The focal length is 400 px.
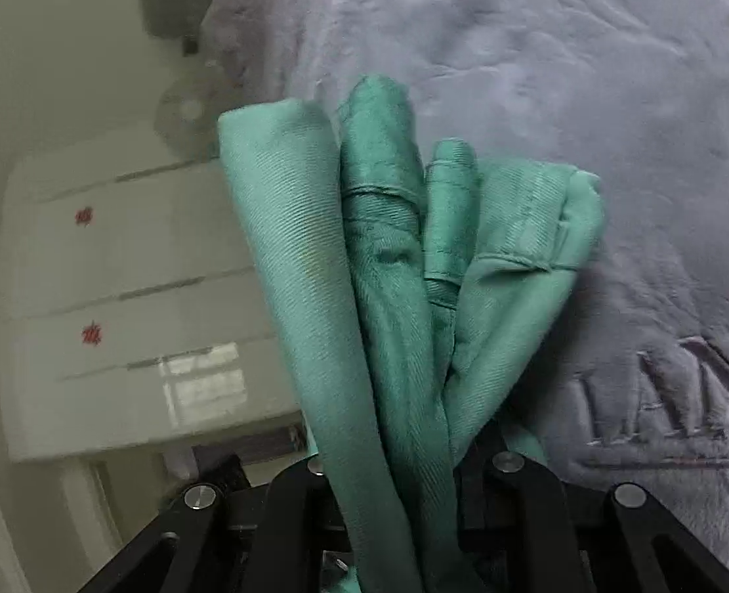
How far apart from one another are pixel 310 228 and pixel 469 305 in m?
0.04

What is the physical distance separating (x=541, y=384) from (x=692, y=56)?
11.4 centimetres

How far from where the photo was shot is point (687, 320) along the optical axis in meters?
0.07

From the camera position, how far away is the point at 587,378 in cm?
10.8

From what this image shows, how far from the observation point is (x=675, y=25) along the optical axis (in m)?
0.05

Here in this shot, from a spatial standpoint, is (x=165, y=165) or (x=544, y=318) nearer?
(x=544, y=318)

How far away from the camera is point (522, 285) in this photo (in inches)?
3.07

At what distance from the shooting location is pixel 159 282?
1.95 m

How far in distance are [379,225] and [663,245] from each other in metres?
0.07

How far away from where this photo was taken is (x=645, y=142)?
0.07m

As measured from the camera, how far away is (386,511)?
6.6 cm

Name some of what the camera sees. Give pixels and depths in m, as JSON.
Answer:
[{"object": "green garment", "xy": [394, 264], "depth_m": 0.076}, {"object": "grey plush bed cover", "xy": [684, 66], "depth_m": 0.057}]

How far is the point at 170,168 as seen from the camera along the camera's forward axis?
83.51 inches

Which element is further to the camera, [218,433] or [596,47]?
[218,433]

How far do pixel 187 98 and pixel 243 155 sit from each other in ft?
7.58

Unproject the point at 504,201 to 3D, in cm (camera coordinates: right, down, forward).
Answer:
(3.0, -2.0, 8.0)

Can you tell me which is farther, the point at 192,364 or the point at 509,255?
the point at 192,364

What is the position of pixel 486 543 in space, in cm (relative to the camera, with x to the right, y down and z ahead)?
(2.3, 5.1, 6.8)
